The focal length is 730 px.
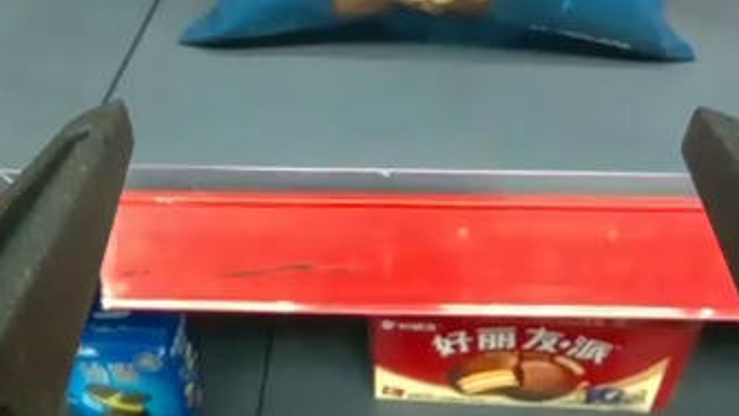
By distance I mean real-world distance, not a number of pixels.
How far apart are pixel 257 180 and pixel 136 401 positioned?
40.0 centimetres

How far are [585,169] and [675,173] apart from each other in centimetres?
2.9

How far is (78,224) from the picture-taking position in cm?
10.0

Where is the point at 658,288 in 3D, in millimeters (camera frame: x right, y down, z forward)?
(98, 27, 250)

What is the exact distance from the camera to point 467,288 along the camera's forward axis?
254 millimetres

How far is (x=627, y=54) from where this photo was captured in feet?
0.984

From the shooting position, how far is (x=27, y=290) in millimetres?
84

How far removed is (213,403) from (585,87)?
480 mm

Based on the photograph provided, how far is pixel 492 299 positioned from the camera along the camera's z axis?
10.04 inches

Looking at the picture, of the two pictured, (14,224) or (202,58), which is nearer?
(14,224)

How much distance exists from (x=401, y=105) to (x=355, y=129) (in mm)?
23

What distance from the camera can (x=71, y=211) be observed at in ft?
0.317

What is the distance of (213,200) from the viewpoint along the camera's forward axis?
0.244 meters

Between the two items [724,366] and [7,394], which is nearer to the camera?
[7,394]

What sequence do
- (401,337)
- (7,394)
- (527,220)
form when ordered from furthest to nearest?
(401,337) > (527,220) > (7,394)

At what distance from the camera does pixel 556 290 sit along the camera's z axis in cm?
25.2

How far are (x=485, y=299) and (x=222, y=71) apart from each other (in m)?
0.136

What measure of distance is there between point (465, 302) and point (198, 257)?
94 mm

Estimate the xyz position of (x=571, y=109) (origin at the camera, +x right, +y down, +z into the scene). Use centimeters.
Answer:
(7.5, -3.7, 26.9)

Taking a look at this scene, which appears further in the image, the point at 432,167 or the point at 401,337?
the point at 401,337

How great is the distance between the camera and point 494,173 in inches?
9.55

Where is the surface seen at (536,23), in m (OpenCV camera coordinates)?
(0.068, -0.075, 0.290)

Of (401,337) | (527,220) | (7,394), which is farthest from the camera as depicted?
(401,337)
